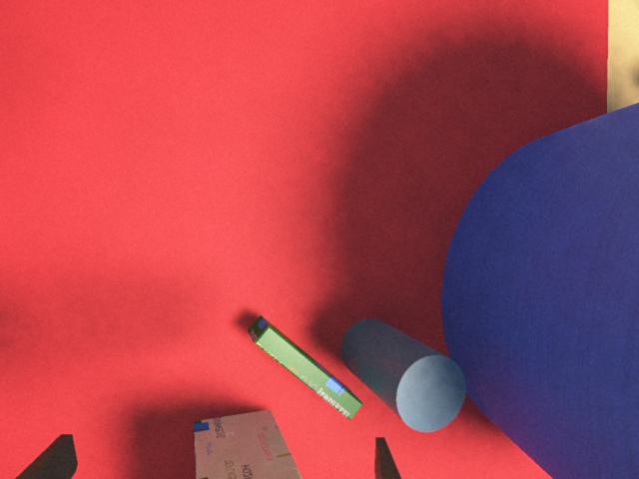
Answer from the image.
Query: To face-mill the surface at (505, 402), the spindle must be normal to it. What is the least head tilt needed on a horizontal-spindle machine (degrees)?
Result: 7 deg.
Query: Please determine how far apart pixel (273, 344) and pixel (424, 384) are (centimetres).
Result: 7 cm.
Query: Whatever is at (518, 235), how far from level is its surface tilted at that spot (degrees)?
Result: 84 deg.
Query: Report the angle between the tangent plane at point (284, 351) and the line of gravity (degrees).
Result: 90 deg.
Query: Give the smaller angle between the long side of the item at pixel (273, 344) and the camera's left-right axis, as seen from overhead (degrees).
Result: 43 deg.
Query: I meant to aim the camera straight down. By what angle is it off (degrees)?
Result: 18 deg.
